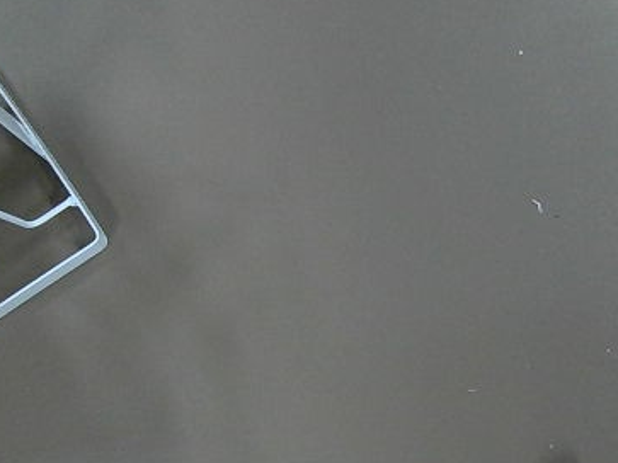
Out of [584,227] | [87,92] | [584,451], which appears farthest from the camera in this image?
[87,92]

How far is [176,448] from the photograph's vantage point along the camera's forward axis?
403mm

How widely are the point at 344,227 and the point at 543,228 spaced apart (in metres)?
0.106

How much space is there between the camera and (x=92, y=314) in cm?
42.1

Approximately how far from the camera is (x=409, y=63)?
0.441 metres

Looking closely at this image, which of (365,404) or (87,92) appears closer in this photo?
(365,404)

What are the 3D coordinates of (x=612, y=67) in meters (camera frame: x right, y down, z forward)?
(0.167, -0.090, 0.434)

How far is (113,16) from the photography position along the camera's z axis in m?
0.456

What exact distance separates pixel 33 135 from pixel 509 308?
266 mm

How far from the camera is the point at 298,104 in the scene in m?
0.440

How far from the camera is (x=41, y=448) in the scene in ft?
1.335

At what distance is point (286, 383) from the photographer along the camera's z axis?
0.407 meters

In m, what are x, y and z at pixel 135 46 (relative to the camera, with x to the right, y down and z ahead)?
(-0.095, -0.101, 0.452)

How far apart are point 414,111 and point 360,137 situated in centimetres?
3.3

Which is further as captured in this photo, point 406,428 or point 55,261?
point 55,261

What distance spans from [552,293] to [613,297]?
0.106 ft

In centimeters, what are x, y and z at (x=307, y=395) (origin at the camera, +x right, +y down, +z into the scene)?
(-0.1, 8.5, 40.5)

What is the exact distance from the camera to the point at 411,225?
16.59 inches

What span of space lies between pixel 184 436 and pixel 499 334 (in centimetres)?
17.1

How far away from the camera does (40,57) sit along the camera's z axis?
0.453 meters

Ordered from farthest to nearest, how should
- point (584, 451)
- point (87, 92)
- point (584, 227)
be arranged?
point (87, 92) > point (584, 227) > point (584, 451)

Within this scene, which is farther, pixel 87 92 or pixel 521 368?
pixel 87 92

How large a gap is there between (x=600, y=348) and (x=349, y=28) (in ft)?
0.723
